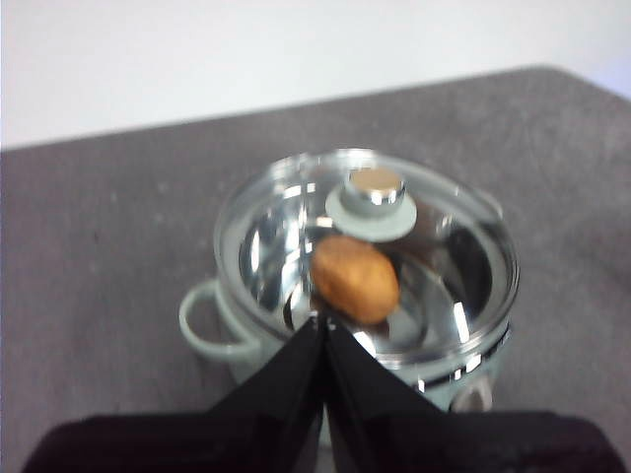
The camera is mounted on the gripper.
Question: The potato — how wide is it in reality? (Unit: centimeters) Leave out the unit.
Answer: 8.6

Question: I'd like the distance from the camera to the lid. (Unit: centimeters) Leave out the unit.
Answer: 42.4

